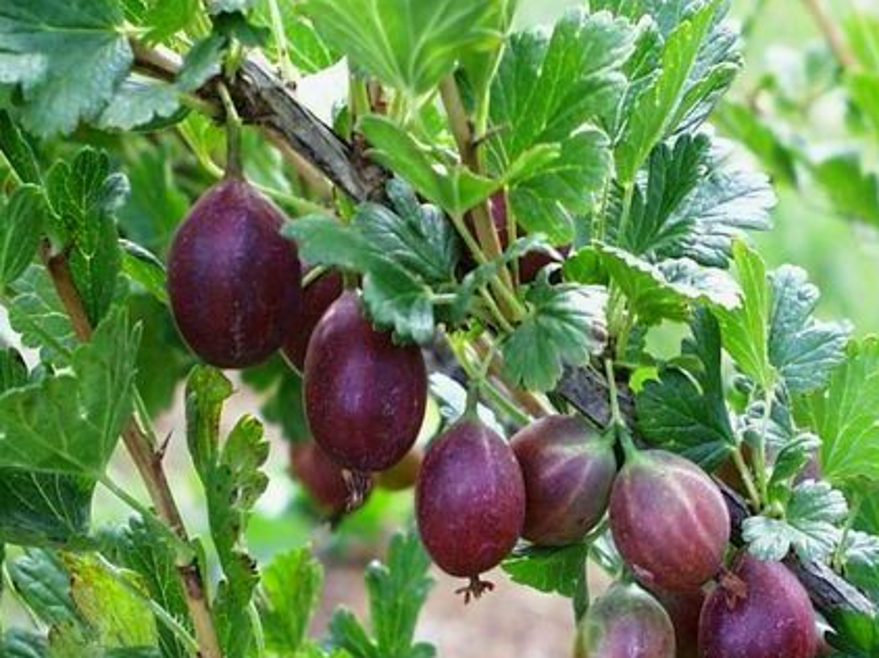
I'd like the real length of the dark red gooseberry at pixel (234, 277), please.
1.0 inches or so.
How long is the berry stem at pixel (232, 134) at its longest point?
About 0.5 inches.
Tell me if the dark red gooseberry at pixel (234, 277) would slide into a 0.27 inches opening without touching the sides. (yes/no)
No.
